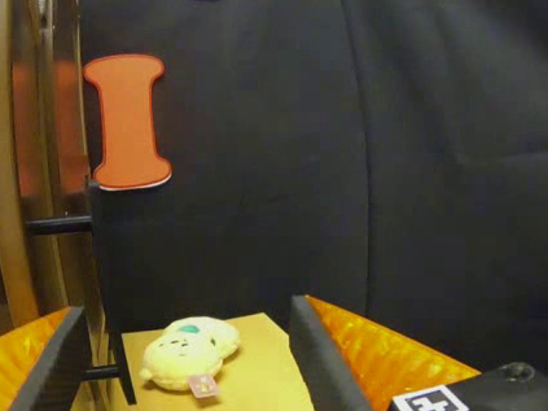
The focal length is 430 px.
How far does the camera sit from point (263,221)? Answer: 37.8 inches.
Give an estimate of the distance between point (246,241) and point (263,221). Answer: 2.6 inches.
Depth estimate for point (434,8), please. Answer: 30.9 inches.
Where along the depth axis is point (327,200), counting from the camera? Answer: 38.8 inches.
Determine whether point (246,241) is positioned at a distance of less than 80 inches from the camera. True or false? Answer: True.
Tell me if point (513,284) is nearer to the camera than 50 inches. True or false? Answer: True.
